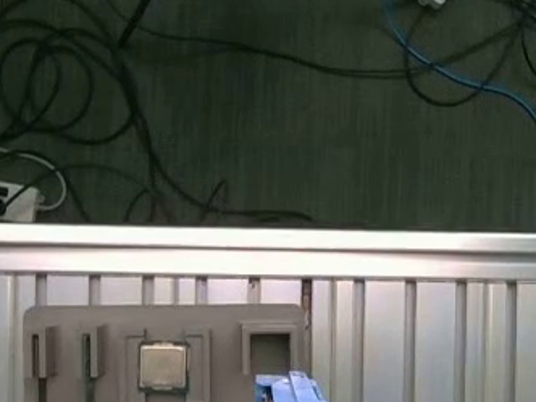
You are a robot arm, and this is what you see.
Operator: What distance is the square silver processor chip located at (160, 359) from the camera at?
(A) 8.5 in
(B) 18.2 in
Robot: B
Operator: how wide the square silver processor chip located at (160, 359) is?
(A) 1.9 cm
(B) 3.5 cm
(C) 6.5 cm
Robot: B
